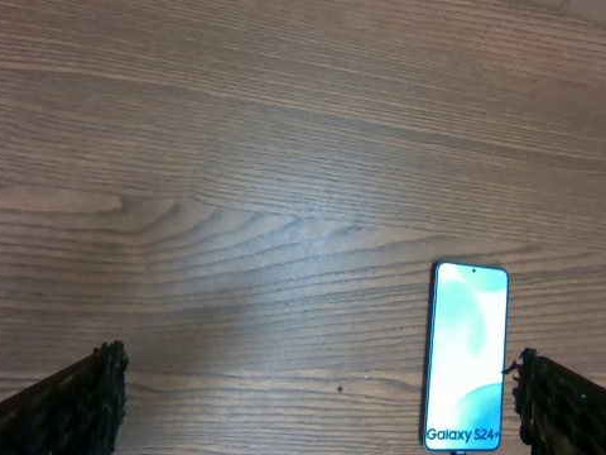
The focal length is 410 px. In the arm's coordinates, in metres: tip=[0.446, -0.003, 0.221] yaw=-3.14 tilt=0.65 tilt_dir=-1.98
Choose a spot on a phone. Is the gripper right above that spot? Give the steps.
Phone: at (463, 397)
Spot straight below the gripper: (234, 309)
Offset right in the image ~ 0.195 m
Offset up in the image ~ -0.074 m
Image right, in the arm's axes = (cos(yaw), sin(yaw)) = (cos(-3.14), sin(-3.14)) = (-1.000, -0.002)
Image up, in the arm's axes = (-sin(yaw), cos(yaw)) = (0.002, -1.000)
Move = offset right * image right + offset up * image up = 0.195 * (-1.000, -0.002) + (-0.074) * (0.002, -1.000) = (-0.195, 0.074) m
Goal = tip + move = (0.446, -0.003) + (-0.195, 0.074) = (0.251, 0.071) m
Length of the move = sqrt((-0.195)**2 + 0.074**2) = 0.209 m
Lined up (within 0.02 m)? 0.209 >= 0.02, so no
